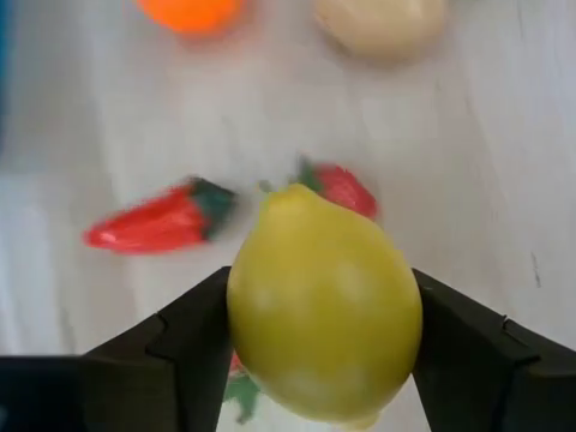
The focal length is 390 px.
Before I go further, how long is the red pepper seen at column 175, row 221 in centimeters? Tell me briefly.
Looks like 6.2 cm.
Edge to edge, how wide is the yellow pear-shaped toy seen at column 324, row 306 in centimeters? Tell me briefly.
Approximately 4.2 cm.
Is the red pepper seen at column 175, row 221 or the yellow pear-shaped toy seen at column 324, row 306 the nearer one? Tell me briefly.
The yellow pear-shaped toy, by the look of it.
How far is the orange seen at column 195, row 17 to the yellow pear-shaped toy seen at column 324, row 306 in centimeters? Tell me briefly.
My estimate is 15.8 cm.
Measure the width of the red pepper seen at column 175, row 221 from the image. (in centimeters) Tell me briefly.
Something like 2.6 cm.
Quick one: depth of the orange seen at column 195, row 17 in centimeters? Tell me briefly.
Roughly 17.6 cm from the viewpoint.
